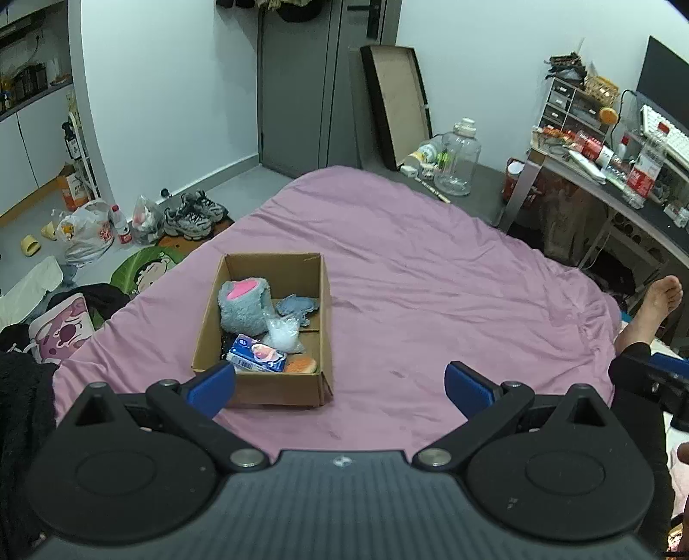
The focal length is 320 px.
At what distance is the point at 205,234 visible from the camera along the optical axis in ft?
4.075

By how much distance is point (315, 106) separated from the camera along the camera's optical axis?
1.334 m

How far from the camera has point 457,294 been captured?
0.536 metres

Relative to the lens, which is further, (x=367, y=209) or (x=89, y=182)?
(x=89, y=182)

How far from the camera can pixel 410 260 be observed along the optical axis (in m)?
0.593

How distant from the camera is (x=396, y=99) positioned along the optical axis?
2.945 feet

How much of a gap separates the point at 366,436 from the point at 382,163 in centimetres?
81.3

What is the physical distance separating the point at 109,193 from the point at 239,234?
3.236 ft

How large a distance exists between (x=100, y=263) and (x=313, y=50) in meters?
1.329

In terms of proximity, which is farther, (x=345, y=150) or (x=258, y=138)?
(x=258, y=138)

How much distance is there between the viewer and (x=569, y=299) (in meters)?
0.557

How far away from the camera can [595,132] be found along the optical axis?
62.6cm

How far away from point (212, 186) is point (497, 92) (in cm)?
140.1

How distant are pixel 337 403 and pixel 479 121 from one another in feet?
3.524

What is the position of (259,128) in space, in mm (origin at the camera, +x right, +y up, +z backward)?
(-459, 893, -1608)

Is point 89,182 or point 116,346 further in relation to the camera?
point 89,182

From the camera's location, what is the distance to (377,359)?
0.441 meters

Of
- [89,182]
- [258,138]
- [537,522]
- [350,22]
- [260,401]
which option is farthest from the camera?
[258,138]

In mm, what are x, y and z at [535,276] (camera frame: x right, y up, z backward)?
(402, 22, -578)

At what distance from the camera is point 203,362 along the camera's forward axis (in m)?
0.352

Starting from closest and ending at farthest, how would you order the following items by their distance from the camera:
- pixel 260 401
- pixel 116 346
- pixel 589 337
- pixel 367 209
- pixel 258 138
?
1. pixel 260 401
2. pixel 116 346
3. pixel 589 337
4. pixel 367 209
5. pixel 258 138

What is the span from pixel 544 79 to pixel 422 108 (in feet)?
1.574

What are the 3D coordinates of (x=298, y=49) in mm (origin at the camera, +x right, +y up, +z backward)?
(-198, 1098, -1175)
